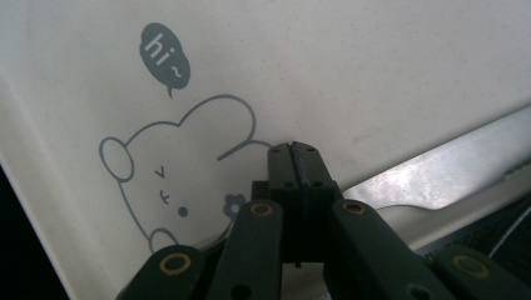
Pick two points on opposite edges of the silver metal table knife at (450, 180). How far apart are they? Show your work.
Actual span ≈ 2.1 cm
Opposite edges: (436, 148), (458, 199)
Span in pixels = √((458 − 436)² + (199 − 148)²) = 56 px
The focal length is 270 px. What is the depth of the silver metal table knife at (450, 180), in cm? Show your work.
Distance = focal length × actual span / span in pixels = 270 × 2.1 / 56 = 10.1 cm
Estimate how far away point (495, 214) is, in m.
0.077
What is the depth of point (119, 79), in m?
0.124
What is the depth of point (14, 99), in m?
0.131
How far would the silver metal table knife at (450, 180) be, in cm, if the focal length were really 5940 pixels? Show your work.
Distance = focal length × actual span / span in pixels = 5940 × 2.1 / 56 = 222.8 cm
